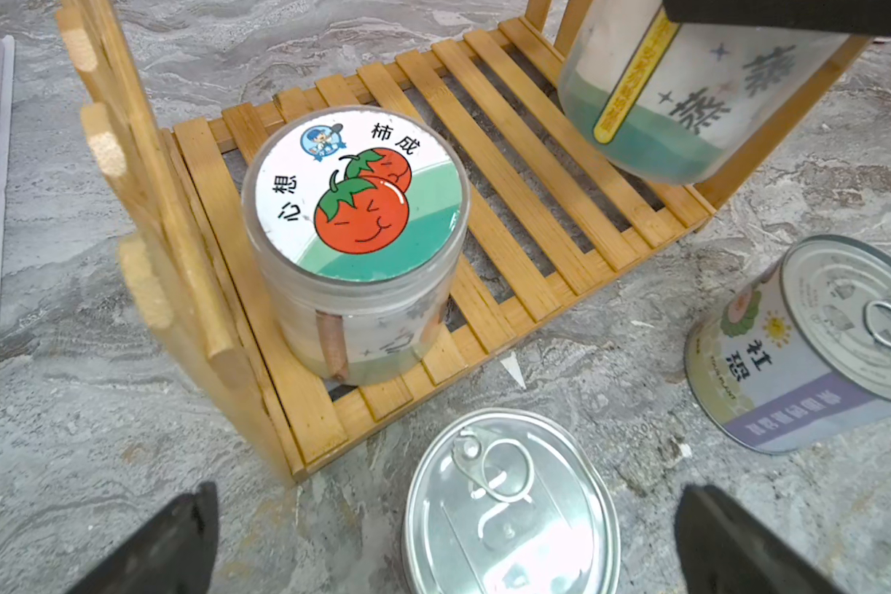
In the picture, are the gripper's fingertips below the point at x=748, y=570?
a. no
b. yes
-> a
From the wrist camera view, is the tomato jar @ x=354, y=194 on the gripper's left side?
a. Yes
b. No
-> a
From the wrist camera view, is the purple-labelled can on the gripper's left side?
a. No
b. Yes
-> a
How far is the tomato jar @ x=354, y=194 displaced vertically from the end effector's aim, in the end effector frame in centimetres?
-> 1.8 cm up
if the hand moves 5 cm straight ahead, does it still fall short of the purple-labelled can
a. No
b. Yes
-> b
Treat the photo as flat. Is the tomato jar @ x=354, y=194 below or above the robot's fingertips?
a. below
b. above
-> b
